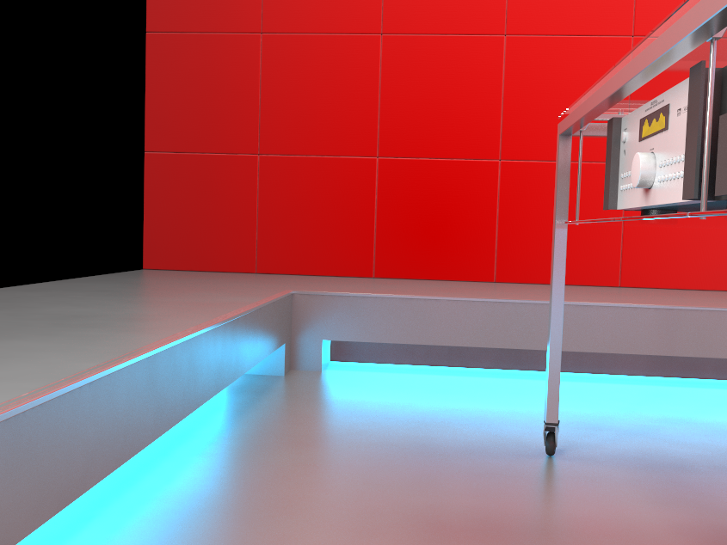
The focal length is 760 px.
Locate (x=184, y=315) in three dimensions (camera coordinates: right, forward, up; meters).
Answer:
(-0.39, 1.68, -0.10)

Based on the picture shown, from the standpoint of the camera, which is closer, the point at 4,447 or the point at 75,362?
the point at 4,447

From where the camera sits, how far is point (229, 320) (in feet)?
5.44

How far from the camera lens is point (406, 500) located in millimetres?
1280

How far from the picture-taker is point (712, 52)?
29.6 inches

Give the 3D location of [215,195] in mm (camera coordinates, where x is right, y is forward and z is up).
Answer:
(-625, 3223, 325)

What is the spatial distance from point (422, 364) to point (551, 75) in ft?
4.37

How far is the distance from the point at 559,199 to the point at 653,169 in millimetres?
524

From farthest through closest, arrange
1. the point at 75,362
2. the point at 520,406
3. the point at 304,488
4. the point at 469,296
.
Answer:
the point at 469,296
the point at 520,406
the point at 304,488
the point at 75,362

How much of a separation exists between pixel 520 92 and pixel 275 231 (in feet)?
3.78

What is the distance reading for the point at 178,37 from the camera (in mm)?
3201

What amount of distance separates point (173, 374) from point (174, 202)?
2.04 m

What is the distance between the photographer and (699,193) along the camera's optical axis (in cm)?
83

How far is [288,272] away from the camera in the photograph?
10.5ft

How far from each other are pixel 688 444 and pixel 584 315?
0.69 meters

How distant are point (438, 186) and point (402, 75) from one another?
0.48 metres

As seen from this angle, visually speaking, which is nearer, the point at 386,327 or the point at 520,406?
the point at 520,406

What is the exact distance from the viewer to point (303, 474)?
4.59 feet

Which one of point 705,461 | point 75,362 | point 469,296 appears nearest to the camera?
point 75,362

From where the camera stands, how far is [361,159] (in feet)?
10.4

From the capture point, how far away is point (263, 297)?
2.16m

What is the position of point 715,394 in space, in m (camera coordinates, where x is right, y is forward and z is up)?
(1.03, 2.24, -0.36)
